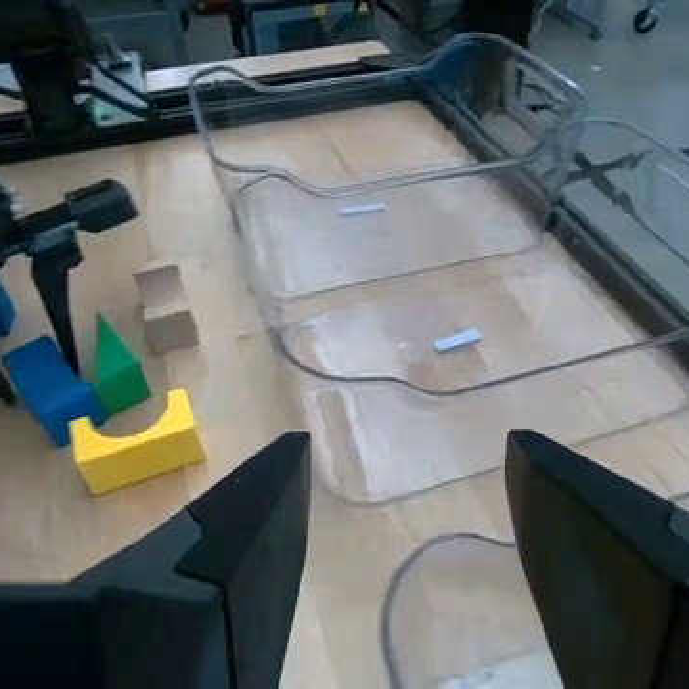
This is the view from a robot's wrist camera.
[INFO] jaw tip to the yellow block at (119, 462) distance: 0.24 m
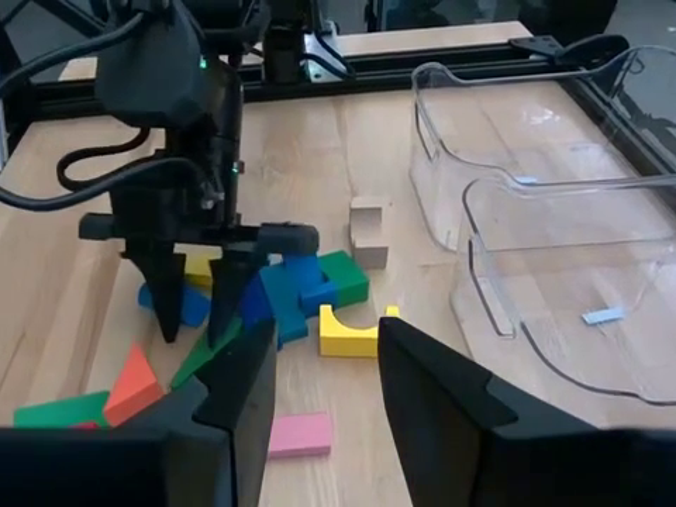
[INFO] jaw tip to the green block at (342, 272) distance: 0.28 m
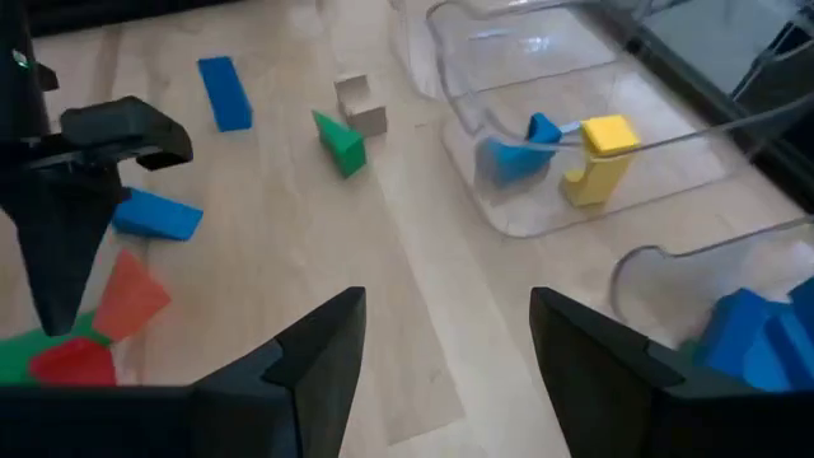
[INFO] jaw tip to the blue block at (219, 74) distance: 0.34 m
